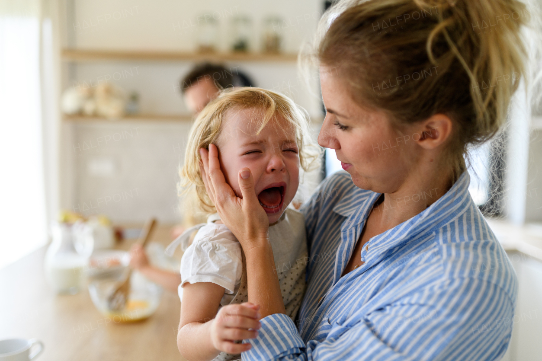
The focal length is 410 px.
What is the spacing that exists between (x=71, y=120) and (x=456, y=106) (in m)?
2.98

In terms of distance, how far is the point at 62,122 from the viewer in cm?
306

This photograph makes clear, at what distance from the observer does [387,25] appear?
703 mm

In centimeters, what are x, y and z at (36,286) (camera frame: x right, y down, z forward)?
(-113, 51, 197)

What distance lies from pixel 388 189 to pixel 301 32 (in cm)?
276

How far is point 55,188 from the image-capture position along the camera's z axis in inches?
118

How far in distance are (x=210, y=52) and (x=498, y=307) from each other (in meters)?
2.83

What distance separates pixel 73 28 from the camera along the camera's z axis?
322 cm

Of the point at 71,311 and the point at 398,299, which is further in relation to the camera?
the point at 71,311

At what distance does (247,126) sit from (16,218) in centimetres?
192

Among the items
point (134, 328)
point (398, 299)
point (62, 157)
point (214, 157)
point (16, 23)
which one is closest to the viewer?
point (398, 299)

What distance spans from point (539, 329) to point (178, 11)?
311 centimetres

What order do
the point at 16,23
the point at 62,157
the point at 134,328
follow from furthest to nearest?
the point at 62,157 → the point at 16,23 → the point at 134,328

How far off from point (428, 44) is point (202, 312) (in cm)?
66

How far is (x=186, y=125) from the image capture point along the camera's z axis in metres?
3.30

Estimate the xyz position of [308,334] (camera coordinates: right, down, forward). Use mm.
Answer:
(83, 339, 901)

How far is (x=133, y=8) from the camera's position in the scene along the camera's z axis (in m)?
3.21

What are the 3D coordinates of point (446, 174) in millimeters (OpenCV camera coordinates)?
(358, -13, 833)

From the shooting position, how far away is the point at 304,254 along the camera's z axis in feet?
3.53

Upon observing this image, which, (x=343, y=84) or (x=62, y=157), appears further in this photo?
(x=62, y=157)

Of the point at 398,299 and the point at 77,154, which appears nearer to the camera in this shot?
the point at 398,299

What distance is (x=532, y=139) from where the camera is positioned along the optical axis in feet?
8.27

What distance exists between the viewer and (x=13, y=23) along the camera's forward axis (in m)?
2.25
